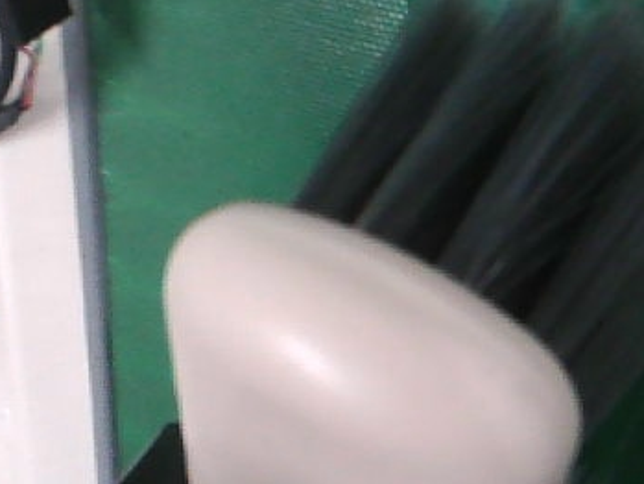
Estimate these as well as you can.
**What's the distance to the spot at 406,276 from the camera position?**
Looks like 8.1 cm.

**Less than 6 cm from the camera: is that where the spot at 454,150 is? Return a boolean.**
false

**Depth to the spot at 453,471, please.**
Depth: 8.4 cm.

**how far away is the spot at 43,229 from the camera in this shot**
Approximately 20.5 cm.

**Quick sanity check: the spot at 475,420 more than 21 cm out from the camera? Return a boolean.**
false

